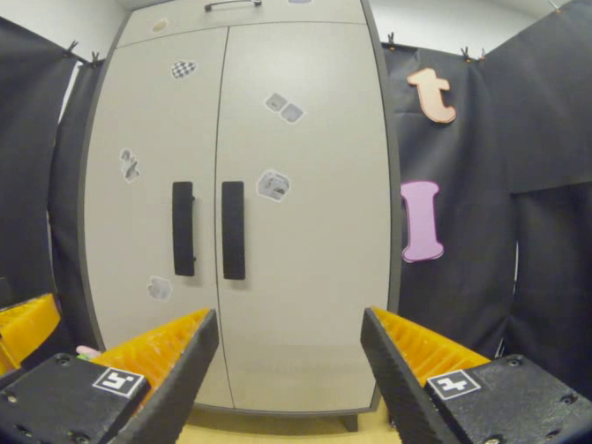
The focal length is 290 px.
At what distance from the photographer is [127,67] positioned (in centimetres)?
39.0

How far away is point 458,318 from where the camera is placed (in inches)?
36.94

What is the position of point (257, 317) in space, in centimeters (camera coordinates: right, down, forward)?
(-5.7, 16.3, 40.0)

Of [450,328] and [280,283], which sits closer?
[280,283]

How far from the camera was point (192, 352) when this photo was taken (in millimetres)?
108

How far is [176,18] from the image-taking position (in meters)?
0.394

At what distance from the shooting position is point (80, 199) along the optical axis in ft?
1.263

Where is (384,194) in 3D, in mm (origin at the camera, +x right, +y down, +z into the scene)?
(126, -43, 386)

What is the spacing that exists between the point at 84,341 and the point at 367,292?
1177mm

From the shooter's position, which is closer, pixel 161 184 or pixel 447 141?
pixel 161 184

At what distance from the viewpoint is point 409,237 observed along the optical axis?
92.8 centimetres

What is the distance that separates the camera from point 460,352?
8.9 cm

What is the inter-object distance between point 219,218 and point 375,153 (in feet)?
0.822

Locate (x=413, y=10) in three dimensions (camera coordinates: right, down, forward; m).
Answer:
(0.610, -1.193, 0.944)

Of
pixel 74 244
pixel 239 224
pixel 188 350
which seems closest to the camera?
pixel 188 350

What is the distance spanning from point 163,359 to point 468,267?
1110 millimetres

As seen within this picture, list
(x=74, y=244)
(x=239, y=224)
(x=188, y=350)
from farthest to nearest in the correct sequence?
1. (x=74, y=244)
2. (x=239, y=224)
3. (x=188, y=350)

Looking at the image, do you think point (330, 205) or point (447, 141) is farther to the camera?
point (447, 141)

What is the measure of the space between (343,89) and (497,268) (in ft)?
3.343

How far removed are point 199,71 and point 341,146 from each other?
0.281 meters

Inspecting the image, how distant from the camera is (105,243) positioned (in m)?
0.394

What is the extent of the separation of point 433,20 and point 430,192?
1.030m

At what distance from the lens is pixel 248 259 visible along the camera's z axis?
39.5 centimetres
